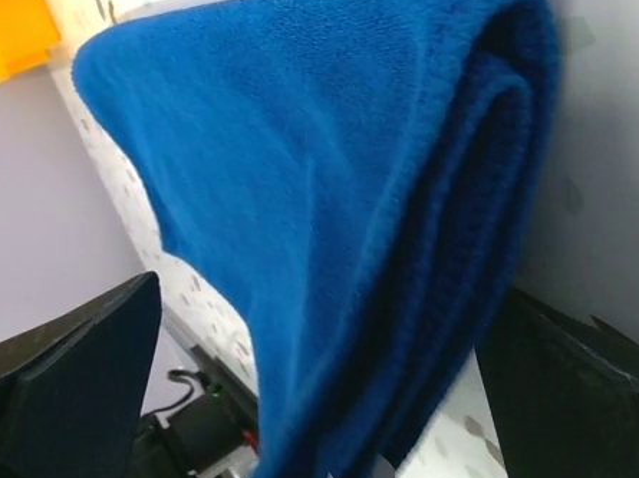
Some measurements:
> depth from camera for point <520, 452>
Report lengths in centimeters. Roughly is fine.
Close to 12 cm.
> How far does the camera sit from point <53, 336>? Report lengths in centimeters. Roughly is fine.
Roughly 10 cm.
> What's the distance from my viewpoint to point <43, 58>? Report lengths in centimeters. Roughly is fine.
About 49 cm from the camera.
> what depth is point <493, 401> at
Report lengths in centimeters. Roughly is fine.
13 cm.
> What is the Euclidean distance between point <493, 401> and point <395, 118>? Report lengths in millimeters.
About 70 mm apart.
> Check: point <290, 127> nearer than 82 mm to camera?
no
